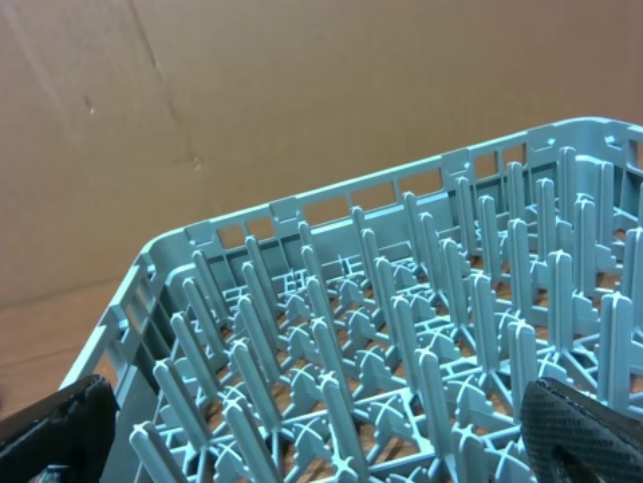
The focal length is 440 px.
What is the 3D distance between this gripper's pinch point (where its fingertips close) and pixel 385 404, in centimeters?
21.4

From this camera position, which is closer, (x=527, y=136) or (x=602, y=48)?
(x=527, y=136)

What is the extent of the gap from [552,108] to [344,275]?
0.361m

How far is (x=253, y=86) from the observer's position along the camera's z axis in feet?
1.777

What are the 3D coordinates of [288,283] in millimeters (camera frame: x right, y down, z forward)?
(-36, 46, 474)

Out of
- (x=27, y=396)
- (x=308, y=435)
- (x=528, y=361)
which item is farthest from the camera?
(x=27, y=396)

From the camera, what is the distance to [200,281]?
46.9 centimetres

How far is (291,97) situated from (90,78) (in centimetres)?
24.8

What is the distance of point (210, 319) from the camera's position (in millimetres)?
401

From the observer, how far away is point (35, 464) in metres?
0.069

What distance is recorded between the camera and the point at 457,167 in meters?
0.459

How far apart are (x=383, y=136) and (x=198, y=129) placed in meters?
0.242

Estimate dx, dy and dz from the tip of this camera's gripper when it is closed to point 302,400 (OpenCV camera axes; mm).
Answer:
(-13, 79, 217)

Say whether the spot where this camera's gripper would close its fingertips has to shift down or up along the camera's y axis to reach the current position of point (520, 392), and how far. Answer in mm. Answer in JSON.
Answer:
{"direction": "down", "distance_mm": 50}

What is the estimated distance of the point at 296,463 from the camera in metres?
0.267

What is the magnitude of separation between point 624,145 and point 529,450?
41.3 centimetres

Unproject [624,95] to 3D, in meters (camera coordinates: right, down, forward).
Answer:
(0.397, -0.190, 0.566)

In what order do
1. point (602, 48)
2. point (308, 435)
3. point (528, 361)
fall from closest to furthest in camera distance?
1. point (528, 361)
2. point (308, 435)
3. point (602, 48)

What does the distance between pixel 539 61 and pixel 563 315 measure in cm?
39.1

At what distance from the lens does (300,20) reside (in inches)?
20.15

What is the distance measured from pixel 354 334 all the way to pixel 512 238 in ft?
0.485

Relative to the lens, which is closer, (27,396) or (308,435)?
(308,435)

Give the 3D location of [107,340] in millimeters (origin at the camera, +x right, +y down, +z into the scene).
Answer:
(-156, 72, 314)

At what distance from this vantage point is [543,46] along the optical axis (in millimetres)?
536

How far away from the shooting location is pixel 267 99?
0.550m

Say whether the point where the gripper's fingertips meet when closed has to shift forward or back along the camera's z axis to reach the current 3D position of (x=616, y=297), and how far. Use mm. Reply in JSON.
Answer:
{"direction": "forward", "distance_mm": 124}

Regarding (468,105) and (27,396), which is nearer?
(27,396)
